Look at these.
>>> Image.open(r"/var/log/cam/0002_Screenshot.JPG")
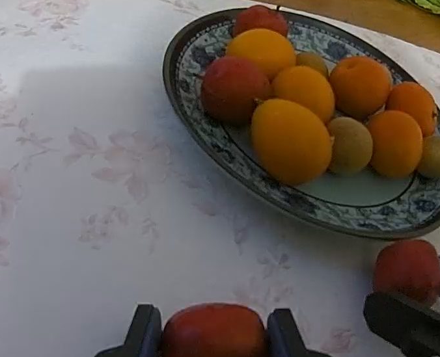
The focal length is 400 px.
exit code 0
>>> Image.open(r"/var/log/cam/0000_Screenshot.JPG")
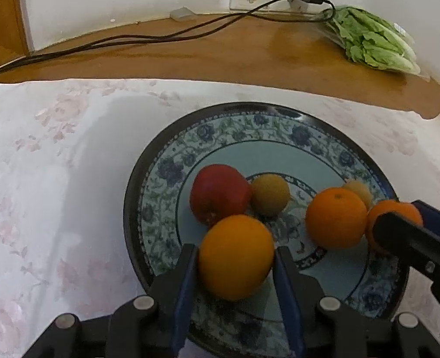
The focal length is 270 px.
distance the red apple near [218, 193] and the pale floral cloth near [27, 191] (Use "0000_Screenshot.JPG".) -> around 128 mm
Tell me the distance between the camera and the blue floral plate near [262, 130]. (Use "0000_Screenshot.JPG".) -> around 192 mm
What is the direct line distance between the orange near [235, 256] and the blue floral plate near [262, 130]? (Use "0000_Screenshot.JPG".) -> around 114 mm
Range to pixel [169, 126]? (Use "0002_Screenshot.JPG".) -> around 188 mm
